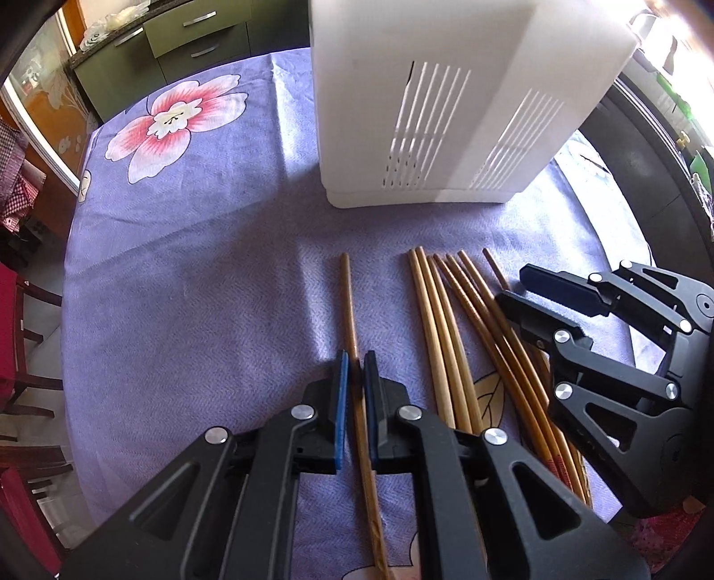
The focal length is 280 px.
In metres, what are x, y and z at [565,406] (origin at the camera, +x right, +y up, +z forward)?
(0.077, -0.041, 0.072)

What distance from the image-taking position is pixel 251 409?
11.7 cm

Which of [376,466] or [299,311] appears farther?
[299,311]

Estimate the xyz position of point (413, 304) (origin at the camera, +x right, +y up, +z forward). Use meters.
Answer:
(0.031, -0.006, 0.140)

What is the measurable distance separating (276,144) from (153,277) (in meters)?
0.121

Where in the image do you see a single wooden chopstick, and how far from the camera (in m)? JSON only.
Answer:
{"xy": [350, 307], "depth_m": 0.135}

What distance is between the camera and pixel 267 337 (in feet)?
0.424

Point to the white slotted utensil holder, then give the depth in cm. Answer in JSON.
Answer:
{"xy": [451, 101], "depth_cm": 8.2}

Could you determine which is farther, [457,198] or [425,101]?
[457,198]

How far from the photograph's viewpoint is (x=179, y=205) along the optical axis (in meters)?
0.151

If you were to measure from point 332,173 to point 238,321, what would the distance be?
0.087 meters

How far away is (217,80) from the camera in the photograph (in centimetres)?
20.5

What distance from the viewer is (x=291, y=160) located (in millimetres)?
165

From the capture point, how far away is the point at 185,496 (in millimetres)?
44

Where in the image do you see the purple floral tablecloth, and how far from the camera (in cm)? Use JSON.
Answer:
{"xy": [201, 249], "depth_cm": 14.2}

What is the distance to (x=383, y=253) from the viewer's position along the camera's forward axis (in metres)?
0.147

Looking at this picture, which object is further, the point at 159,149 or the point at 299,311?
the point at 159,149

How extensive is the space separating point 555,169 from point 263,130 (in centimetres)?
26.1

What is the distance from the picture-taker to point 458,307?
0.141 meters

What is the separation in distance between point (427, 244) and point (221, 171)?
145 mm
